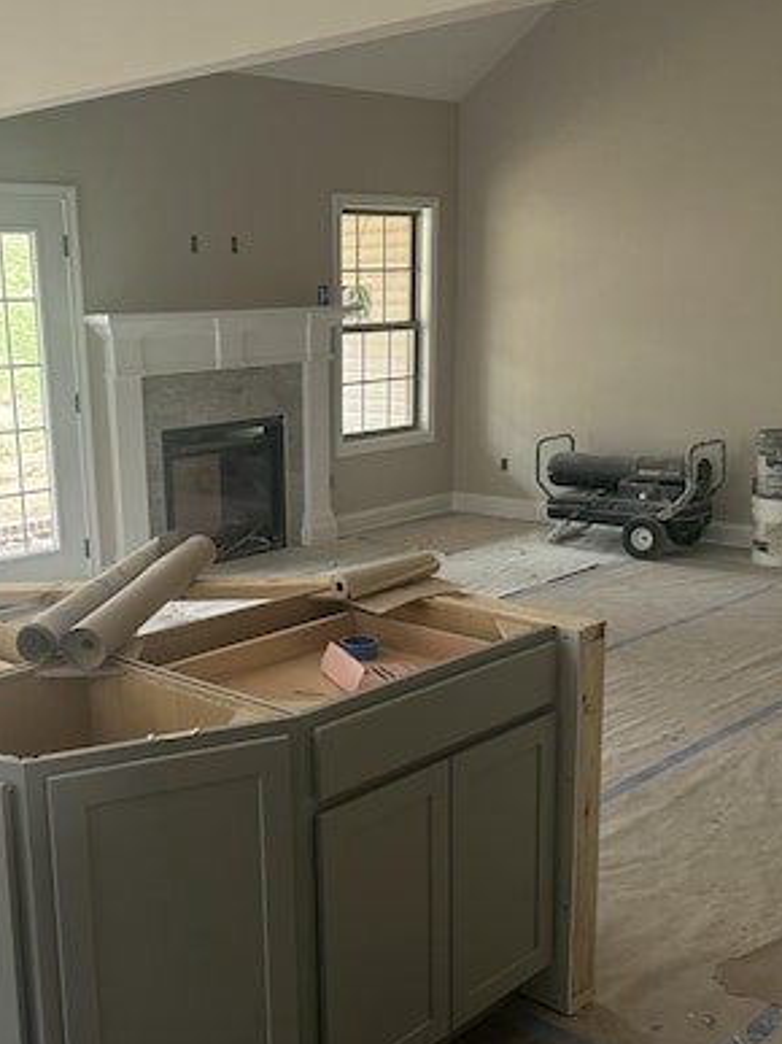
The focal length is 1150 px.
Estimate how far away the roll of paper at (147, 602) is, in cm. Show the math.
Endpoints: (67, 664), (214, 543)
Physical size ≈ 41.0 cm
Size in pixels = √((214 - 67)² + (664 - 543)²) = 190 px
Distance = focal length × physical size / size in pixels = 1150 × 41.0 / 190 = 248.2 cm
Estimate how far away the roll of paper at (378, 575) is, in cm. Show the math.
Endpoints: (328, 590), (440, 561)
Physical size ≈ 29.2 cm
Size in pixels = √((440 - 328)² + (590 - 561)²) = 116 px
Distance = focal length × physical size / size in pixels = 1150 × 29.2 / 116 = 289.5 cm
